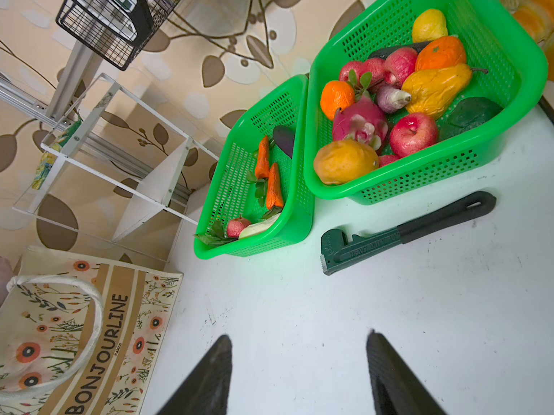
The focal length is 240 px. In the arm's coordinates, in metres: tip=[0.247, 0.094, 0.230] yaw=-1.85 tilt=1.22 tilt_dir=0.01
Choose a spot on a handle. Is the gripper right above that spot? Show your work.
Handle: pixel (477, 204)
Where the gripper would land: (438, 383)
Offset right in the picture ≈ 0.095 m
Offset up in the picture ≈ 0.154 m
Picture right, in the arm's axes = (cos(yaw), sin(yaw)) = (cos(-1.85), sin(-1.85)) = (-0.276, -0.961)
Picture up, in the arm's axes = (-sin(yaw), cos(yaw)) = (0.961, -0.276)
Move = offset right × picture right + offset up × picture up = 0.095 × (-0.276, -0.961) + 0.154 × (0.961, -0.276) = (0.122, -0.134) m
New position = tip + move = (0.247, 0.094) + (0.122, -0.134) = (0.369, -0.040) m
Distance to move = √(0.122² + (-0.134)²) = 0.181 m
Lined up (within 0.02 m)? 0.181 ≥ 0.02, so no
